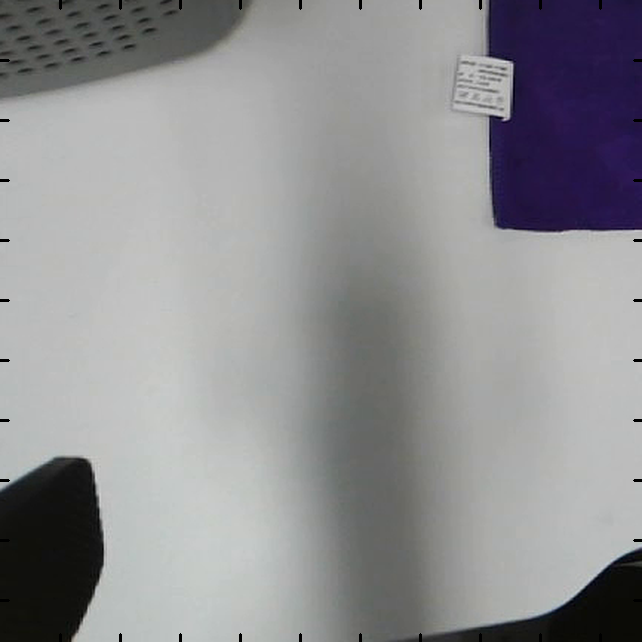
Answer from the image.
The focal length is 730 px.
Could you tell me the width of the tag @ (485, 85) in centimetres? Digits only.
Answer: 2.8
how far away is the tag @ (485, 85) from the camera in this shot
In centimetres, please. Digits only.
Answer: 35.1
